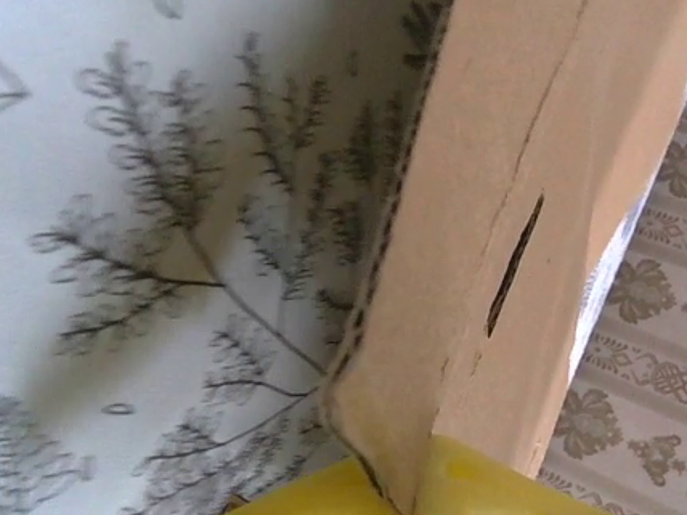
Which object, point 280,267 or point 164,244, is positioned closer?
point 164,244

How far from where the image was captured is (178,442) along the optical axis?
3.79 inches

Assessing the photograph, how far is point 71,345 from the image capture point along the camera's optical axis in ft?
0.24

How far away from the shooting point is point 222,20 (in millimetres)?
74

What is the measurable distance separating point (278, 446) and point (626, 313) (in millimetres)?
552

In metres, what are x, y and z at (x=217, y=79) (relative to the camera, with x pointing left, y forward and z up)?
(0.015, 0.077, 0.021)

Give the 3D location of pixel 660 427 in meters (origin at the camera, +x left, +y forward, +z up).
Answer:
(-0.290, 0.549, -0.156)

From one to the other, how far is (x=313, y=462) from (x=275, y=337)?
45mm

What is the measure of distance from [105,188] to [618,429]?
0.59 meters

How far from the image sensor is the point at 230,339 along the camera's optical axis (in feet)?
0.32

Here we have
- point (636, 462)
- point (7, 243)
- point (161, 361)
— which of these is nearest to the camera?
point (7, 243)

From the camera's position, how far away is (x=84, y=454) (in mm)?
81

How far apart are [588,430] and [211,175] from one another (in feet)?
1.89

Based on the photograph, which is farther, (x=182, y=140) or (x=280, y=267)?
(x=280, y=267)

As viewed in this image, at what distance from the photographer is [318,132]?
0.10m

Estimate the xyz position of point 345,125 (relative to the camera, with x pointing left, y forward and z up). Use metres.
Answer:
(-0.001, 0.103, 0.022)

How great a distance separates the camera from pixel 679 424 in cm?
54.3

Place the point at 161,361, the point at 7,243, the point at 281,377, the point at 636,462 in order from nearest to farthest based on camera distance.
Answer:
1. the point at 7,243
2. the point at 161,361
3. the point at 281,377
4. the point at 636,462

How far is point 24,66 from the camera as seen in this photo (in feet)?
0.19

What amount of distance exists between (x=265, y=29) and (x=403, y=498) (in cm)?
6.0

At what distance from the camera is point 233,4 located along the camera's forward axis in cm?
7.4

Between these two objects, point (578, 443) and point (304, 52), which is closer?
point (304, 52)

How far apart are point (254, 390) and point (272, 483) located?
0.03 m
